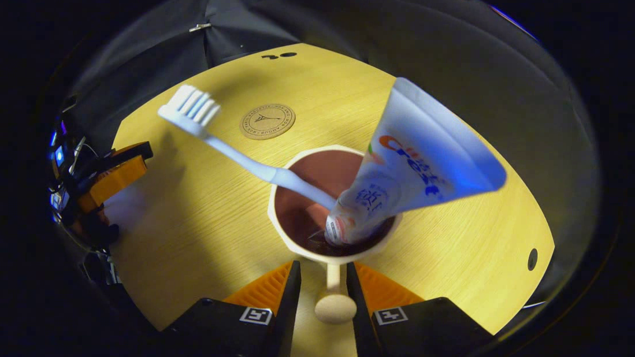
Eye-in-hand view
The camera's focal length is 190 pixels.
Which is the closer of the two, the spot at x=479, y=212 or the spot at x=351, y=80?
The spot at x=479, y=212.
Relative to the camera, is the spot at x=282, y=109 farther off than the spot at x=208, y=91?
No.
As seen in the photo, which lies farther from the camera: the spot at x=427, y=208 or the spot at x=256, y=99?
The spot at x=256, y=99.
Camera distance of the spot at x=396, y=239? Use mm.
169 millimeters.
